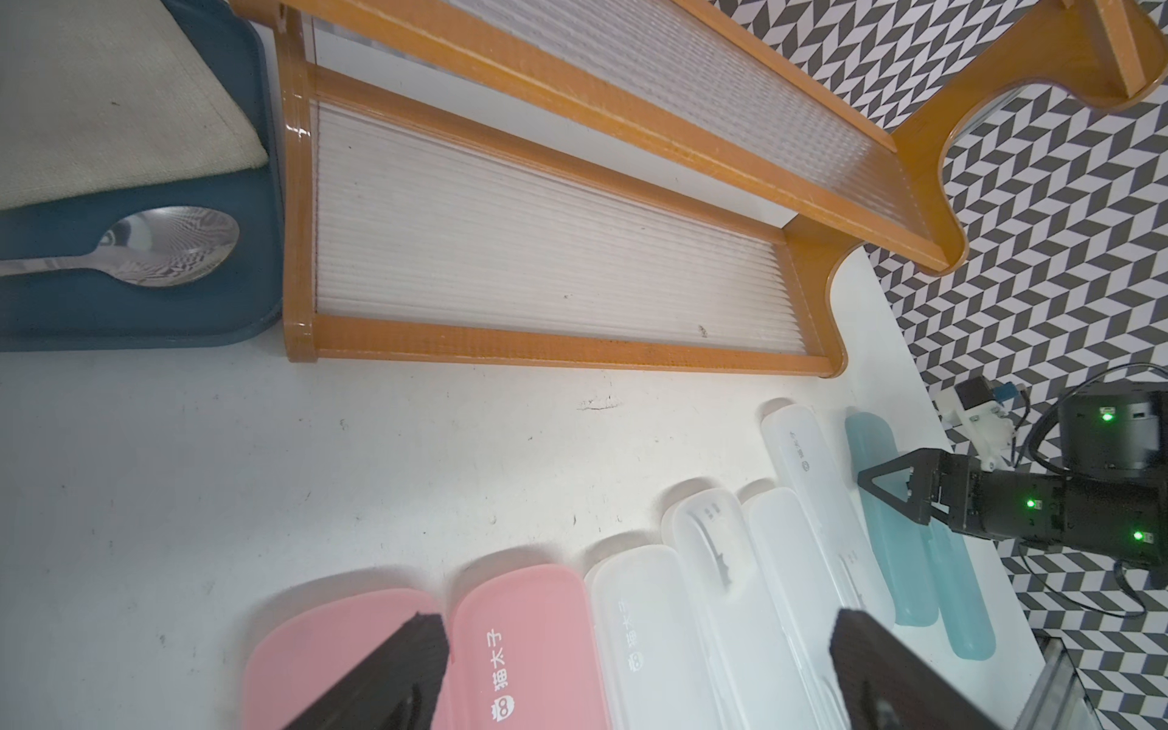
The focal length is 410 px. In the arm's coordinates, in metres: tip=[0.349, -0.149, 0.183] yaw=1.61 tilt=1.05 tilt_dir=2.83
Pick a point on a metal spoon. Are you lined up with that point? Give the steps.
Metal spoon: at (178, 244)
Where the gripper would land, going straight down: (468, 617)
Error right in the picture ≈ -0.161 m
Error up in the picture ≈ 0.146 m
Picture right, in the arm's axes = (cos(yaw), sin(yaw)) = (cos(1.61), sin(1.61)) = (-0.039, 0.999)
Picture up, in the arm's axes = (-sin(yaw), cos(yaw)) = (-0.999, -0.039)
Move = error right * picture right + error up * picture up = -0.161 * (-0.039, 0.999) + 0.146 * (-0.999, -0.039) = (-0.140, -0.167) m
Target = tip + move = (0.349, -0.149) + (-0.140, -0.167) = (0.209, -0.316) m
Length of the move = sqrt((-0.140)^2 + (-0.167)^2) = 0.218 m
Lined up (within 0.02 m)? 0.218 >= 0.02, so no
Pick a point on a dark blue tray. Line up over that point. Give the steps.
Dark blue tray: at (139, 316)
Where the gripper would land, going straight down: (468, 617)
Error right in the picture ≈ -0.167 m
Error up in the picture ≈ 0.116 m
Picture right, in the arm's axes = (cos(yaw), sin(yaw)) = (cos(1.61), sin(1.61)) = (-0.039, 0.999)
Picture up, in the arm's axes = (-sin(yaw), cos(yaw)) = (-0.999, -0.039)
Move = error right * picture right + error up * picture up = -0.167 * (-0.039, 0.999) + 0.116 * (-0.999, -0.039) = (-0.109, -0.171) m
Target = tip + move = (0.349, -0.149) + (-0.109, -0.171) = (0.240, -0.320) m
Length of the move = sqrt((-0.109)^2 + (-0.171)^2) = 0.203 m
Lined up to begin with (within 0.02 m)? 0.203 >= 0.02, so no
